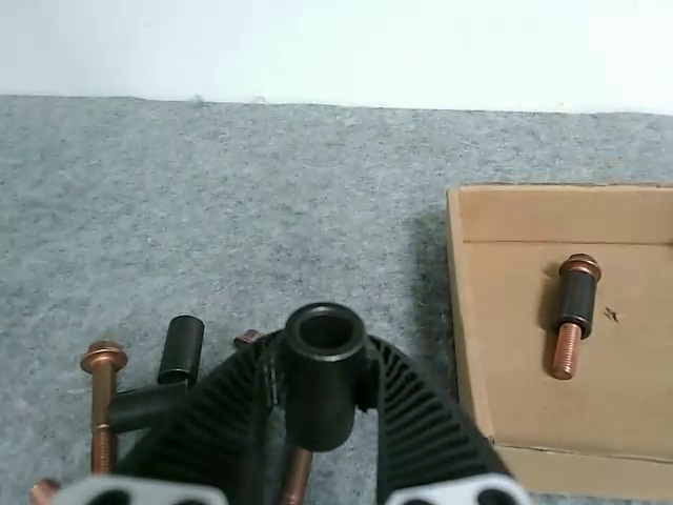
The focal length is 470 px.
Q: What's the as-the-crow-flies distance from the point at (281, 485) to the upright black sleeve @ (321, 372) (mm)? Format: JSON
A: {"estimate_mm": 103}
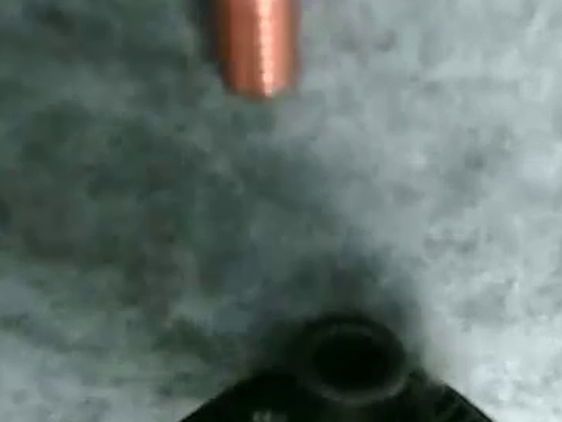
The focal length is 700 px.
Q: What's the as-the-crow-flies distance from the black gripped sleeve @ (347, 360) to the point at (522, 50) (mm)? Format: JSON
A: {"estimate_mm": 52}
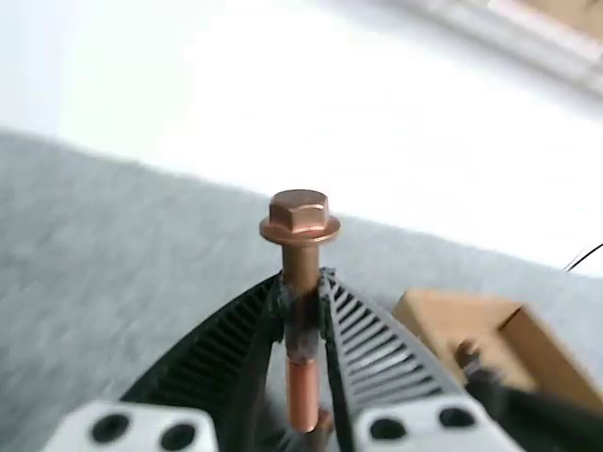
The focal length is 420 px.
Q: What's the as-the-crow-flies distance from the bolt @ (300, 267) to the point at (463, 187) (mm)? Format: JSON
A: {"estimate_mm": 485}
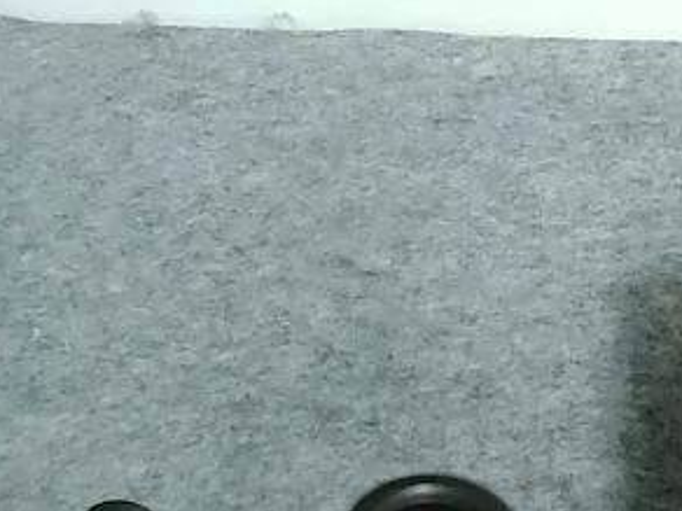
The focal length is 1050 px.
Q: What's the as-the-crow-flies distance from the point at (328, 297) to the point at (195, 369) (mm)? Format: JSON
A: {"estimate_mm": 46}
